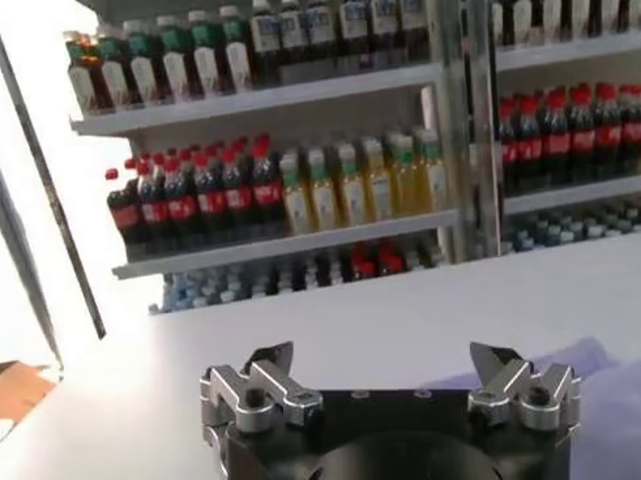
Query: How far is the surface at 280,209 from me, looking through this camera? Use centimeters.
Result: Looks like 110.5 cm.
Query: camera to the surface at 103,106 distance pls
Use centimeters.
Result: 108.6 cm or so.
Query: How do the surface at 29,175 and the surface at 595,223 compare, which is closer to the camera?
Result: The surface at 595,223.
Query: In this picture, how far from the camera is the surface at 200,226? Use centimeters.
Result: 112.0 cm, roughly.
